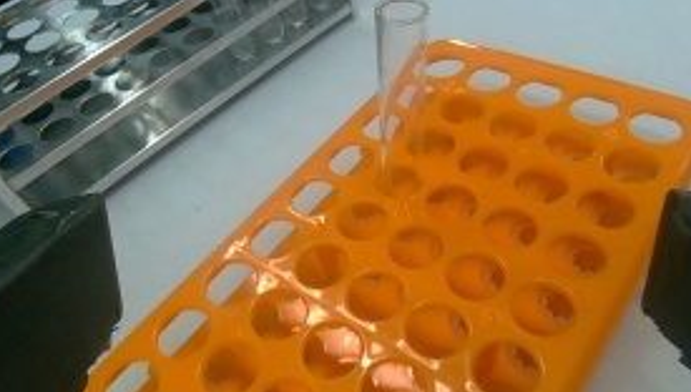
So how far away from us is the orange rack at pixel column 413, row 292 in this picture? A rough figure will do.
17 centimetres
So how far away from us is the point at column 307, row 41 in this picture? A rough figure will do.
35 centimetres
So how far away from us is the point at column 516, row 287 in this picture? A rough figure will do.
17 centimetres
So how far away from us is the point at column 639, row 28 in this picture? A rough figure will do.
32 centimetres
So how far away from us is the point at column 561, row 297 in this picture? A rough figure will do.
16 centimetres
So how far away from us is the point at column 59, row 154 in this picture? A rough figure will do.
27 centimetres
